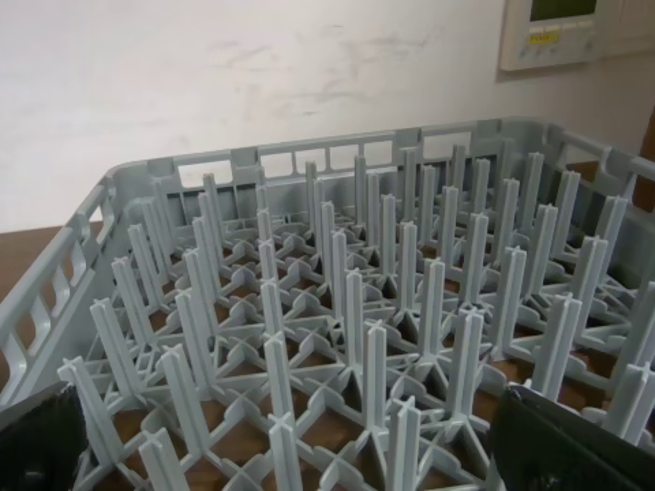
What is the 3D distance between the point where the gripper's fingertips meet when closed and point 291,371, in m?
0.225

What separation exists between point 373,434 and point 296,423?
4.7 centimetres

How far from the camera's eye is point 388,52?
1.845 ft

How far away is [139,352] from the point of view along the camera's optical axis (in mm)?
332

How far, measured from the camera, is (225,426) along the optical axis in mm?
278

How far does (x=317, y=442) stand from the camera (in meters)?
0.273

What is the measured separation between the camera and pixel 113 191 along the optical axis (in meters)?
0.453

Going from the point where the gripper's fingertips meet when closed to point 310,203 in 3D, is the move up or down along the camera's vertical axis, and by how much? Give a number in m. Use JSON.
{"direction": "up", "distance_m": 0.081}

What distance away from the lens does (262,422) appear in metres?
0.280

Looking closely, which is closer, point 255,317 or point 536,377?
point 536,377

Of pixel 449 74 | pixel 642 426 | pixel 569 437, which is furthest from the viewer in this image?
pixel 449 74

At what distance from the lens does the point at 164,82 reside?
0.530 meters

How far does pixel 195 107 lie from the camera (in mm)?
551

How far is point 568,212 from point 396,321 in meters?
0.208

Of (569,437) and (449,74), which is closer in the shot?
(569,437)

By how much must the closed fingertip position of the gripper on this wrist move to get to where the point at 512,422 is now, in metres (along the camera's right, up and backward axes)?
(0.045, -0.001, 0.003)

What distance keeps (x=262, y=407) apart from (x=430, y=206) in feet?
0.976

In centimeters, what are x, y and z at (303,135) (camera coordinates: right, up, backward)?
(-3.3, 14.8, -59.6)

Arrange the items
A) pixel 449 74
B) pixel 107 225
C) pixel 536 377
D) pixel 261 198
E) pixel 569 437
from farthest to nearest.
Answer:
1. pixel 449 74
2. pixel 261 198
3. pixel 107 225
4. pixel 536 377
5. pixel 569 437

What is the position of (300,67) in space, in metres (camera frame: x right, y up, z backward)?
(-0.034, 0.223, -0.552)

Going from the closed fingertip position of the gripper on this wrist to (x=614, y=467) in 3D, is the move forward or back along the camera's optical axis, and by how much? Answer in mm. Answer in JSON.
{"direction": "back", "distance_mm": 29}

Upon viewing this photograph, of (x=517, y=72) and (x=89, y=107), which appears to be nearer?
(x=89, y=107)

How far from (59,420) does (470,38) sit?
0.617m

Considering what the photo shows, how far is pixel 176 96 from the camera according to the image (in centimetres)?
54.0

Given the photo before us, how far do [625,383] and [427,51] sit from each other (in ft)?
1.522

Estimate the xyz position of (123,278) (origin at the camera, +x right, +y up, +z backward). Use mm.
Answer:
(-152, -25, -316)

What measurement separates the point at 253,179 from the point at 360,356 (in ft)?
0.901
